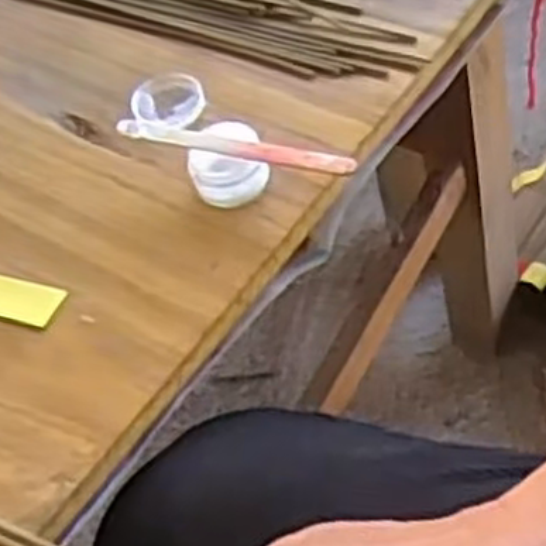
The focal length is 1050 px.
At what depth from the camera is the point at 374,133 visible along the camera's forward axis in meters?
0.531

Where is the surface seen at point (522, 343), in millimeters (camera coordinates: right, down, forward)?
(219, 62, 914)

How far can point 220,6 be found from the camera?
0.601m

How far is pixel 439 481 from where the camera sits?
424 mm

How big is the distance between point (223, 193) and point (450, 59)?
0.517ft

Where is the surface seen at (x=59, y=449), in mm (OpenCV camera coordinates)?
(-85, 70, 452)

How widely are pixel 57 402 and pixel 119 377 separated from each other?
1.05 inches

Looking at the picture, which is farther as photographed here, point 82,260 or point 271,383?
point 271,383

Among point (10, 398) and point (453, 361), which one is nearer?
point (10, 398)

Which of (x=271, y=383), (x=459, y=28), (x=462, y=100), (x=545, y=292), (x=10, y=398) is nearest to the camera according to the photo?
(x=10, y=398)

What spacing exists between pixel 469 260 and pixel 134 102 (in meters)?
0.384

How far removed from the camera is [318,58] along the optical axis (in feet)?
1.856

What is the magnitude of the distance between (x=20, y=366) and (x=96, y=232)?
2.98 inches

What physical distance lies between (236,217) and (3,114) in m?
0.160

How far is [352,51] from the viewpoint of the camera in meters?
0.564

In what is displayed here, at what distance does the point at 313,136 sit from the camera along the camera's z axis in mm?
535

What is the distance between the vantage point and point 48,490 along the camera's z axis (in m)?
0.442

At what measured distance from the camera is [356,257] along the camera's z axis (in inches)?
39.93

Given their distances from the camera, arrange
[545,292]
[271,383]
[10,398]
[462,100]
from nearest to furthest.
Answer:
[10,398]
[462,100]
[545,292]
[271,383]

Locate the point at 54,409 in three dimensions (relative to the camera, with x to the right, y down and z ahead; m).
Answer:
(-0.090, 0.056, 0.463)

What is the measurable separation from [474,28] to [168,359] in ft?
0.862

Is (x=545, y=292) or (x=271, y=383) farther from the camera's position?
(x=271, y=383)

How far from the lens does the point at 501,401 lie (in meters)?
0.901
